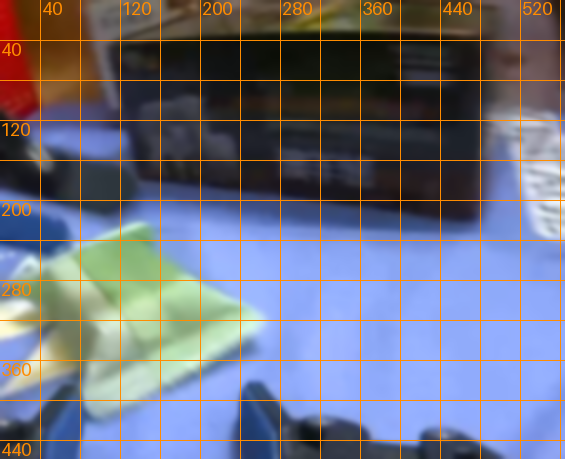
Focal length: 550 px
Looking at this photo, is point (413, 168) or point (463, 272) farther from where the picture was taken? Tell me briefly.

Point (413, 168) is further.

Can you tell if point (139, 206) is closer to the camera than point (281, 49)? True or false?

False

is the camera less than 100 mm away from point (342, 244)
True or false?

False

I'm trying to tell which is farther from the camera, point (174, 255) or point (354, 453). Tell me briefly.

I think point (174, 255).

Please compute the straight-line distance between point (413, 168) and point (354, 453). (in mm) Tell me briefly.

The distance is about 177 mm.

